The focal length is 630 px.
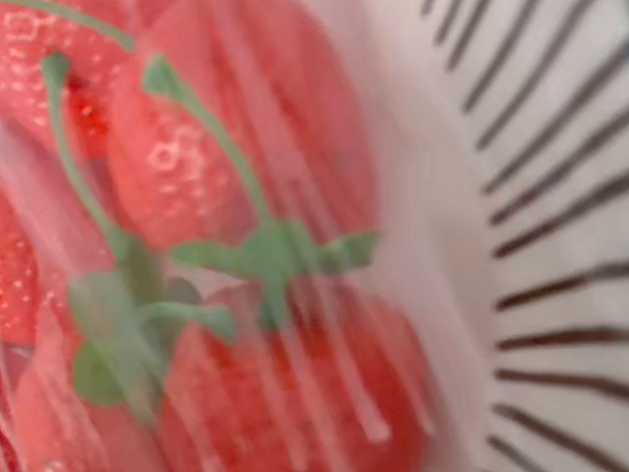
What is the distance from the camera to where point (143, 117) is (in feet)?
0.303

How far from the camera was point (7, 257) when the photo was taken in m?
0.109

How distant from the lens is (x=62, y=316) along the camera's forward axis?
102mm

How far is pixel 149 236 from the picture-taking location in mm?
93

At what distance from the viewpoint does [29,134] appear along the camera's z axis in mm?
118

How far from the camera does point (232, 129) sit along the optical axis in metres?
0.089

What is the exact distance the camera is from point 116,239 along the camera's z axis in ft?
0.313

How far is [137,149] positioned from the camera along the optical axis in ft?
0.304
